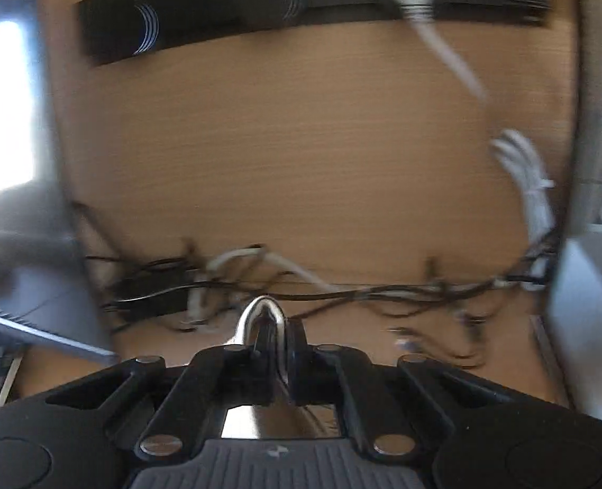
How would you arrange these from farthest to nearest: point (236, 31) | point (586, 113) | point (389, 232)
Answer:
point (389, 232), point (236, 31), point (586, 113)

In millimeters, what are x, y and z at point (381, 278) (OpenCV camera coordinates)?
(92, 40, 447)

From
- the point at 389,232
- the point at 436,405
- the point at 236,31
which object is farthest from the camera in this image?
the point at 389,232

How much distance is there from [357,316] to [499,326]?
15.4 cm

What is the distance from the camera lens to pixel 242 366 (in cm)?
9.6

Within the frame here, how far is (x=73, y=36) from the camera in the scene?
1.212 feet

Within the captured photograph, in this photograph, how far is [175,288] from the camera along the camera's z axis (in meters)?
0.44

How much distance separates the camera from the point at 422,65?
318 millimetres

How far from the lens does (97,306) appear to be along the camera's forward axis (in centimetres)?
24.6

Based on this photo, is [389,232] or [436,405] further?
[389,232]

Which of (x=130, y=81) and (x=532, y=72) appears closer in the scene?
(x=532, y=72)

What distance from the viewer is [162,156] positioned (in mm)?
427

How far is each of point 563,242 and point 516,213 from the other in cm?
8.2

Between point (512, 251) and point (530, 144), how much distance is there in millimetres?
126

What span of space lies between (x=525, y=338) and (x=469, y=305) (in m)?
0.07

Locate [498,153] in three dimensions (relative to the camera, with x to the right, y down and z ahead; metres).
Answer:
(0.191, -0.086, 0.338)

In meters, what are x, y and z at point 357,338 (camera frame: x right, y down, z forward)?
(0.057, 0.095, 0.388)

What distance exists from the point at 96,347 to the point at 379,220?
0.30 m

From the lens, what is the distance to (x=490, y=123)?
331mm

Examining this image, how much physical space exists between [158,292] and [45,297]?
17.9cm

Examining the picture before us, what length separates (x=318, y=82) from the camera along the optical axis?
1.149ft

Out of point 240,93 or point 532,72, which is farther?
point 240,93

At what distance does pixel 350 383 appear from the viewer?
77 millimetres
